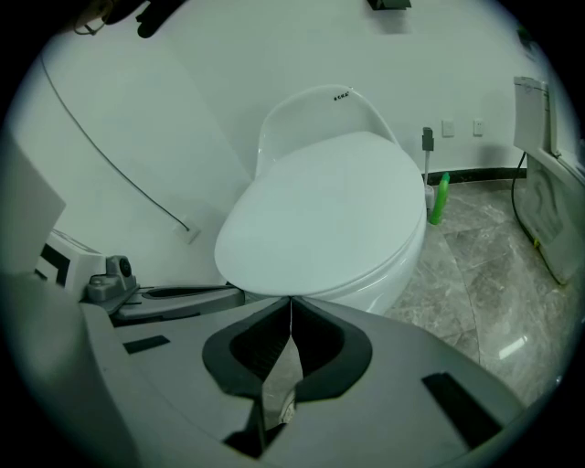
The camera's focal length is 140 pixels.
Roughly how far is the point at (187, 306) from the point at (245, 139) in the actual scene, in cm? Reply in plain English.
Straight-line distance, the point at (187, 306) to the point at (245, 139): 93.3 centimeters.
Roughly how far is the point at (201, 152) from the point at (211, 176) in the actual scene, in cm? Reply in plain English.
Straight-line distance, the point at (201, 152) to the point at (211, 176): 14.7 centimeters.
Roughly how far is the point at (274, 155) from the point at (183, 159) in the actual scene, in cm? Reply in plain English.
Straight-line distance, the point at (274, 155) to the point at (183, 159): 46.9 centimeters.
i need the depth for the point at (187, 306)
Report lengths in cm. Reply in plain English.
From where the picture was taken, the point at (187, 306) is about 7.7 centimeters away.
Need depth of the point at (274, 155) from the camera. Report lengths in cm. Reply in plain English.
The point at (274, 155) lies at roughly 43.5 centimeters from the camera.
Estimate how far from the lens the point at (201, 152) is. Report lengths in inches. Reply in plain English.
The point at (201, 152) has a depth from the camera of 23.4 inches.
